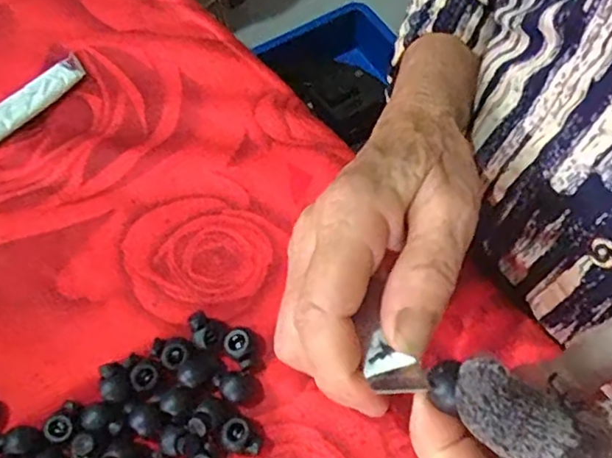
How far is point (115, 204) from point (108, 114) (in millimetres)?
59

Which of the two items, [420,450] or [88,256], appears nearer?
[420,450]

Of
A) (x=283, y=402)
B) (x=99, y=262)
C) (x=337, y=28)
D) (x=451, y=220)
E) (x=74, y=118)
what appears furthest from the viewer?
(x=337, y=28)

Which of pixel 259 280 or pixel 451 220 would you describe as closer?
pixel 451 220

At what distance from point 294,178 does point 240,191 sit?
30 millimetres

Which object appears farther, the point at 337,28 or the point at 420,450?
the point at 337,28

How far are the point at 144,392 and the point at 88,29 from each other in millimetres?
232

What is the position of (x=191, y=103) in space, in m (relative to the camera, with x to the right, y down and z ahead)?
(-0.066, -0.072, 0.337)

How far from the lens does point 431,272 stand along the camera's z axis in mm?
193

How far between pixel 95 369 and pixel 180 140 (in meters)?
0.128

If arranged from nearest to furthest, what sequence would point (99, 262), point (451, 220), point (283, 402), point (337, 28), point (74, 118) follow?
point (451, 220)
point (283, 402)
point (99, 262)
point (74, 118)
point (337, 28)

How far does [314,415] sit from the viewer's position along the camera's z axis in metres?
0.263

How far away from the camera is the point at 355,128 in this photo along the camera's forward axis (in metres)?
0.690

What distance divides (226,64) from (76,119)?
0.092m

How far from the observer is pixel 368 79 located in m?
0.681

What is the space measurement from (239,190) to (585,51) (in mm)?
173

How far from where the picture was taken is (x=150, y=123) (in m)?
0.333

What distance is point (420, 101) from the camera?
24.9cm

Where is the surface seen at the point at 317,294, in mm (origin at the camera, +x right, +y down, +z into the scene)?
(4, 21, 191)

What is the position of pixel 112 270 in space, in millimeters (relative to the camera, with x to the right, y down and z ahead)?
(-96, 20, 294)

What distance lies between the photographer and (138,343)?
0.903ft

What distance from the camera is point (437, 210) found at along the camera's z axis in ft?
0.670

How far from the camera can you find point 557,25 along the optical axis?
218 millimetres
